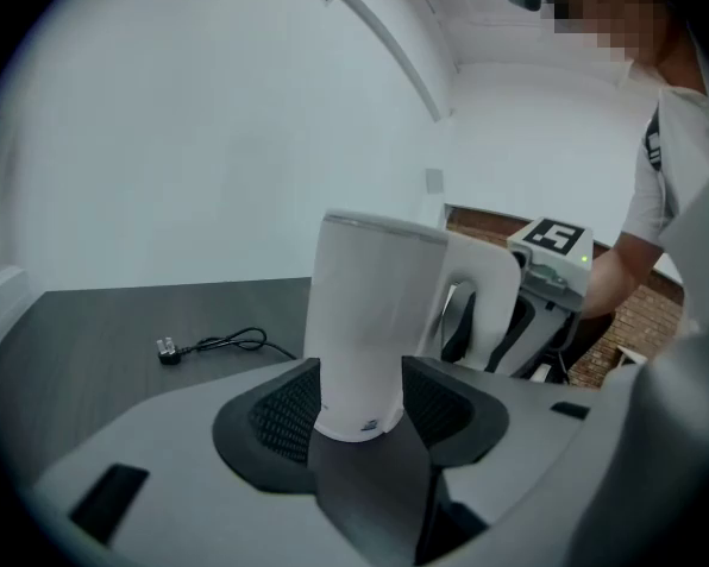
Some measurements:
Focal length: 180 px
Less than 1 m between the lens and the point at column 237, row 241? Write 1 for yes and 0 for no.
1
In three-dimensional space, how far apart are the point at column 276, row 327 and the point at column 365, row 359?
0.307 m
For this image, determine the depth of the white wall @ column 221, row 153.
0.377 m
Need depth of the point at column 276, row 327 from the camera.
0.391 m
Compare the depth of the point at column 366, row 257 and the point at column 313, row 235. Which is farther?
the point at column 313, row 235
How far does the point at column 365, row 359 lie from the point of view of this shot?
0.150 m
